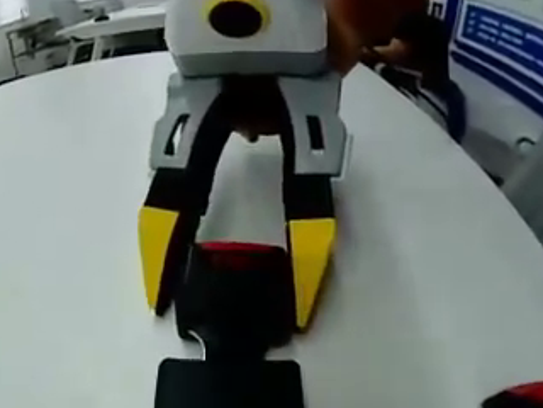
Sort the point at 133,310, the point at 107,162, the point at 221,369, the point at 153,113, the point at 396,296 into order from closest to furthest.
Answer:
1. the point at 221,369
2. the point at 133,310
3. the point at 396,296
4. the point at 107,162
5. the point at 153,113

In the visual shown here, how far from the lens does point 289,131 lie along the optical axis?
18.9 centimetres

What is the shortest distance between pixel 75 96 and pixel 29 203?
281mm

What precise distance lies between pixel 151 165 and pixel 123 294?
6.9 centimetres

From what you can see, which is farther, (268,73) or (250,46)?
(268,73)

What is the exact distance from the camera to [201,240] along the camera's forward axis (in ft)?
0.67

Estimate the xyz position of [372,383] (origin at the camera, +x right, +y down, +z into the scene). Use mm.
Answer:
(47, 76, 140)

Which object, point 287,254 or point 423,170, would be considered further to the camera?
point 423,170

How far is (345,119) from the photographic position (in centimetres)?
38.2

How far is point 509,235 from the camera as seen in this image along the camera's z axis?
0.835ft

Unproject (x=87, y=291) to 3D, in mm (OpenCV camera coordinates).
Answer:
(-96, 42, 166)

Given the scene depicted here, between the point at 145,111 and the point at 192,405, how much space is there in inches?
13.57

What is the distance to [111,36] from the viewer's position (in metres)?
1.89

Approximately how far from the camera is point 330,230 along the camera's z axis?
160 millimetres

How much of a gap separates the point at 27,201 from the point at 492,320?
33.1cm

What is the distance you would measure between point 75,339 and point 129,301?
34 millimetres

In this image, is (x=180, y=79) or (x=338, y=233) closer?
(x=180, y=79)

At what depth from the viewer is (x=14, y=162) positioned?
286 mm

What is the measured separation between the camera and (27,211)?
0.724 feet

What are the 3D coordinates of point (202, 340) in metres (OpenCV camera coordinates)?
(-0.028, 0.055, 0.137)

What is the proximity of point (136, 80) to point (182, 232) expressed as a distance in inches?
15.69

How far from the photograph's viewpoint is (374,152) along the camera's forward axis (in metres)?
0.32

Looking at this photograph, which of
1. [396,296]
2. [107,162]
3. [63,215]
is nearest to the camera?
[396,296]
